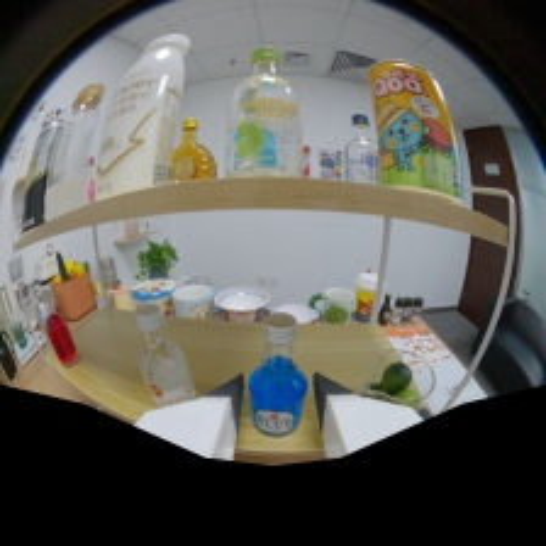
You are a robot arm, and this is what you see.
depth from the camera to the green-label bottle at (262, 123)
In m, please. 0.075 metres, roughly.
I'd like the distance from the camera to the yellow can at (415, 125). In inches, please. Maybe 2.5 inches.
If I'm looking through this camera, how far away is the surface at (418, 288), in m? About 2.011 metres from the camera.
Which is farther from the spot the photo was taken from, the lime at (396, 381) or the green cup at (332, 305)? That would be the green cup.
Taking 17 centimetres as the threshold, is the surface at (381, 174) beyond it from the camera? No.
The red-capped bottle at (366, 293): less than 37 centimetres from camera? No.
